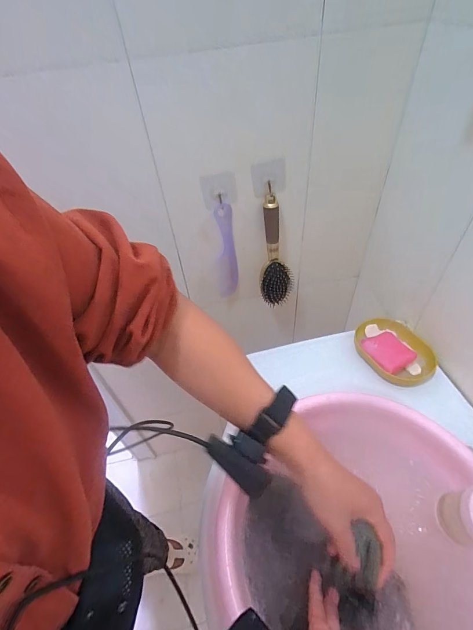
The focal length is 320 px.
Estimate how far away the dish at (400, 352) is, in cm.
56.0
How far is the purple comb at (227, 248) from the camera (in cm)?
63.1
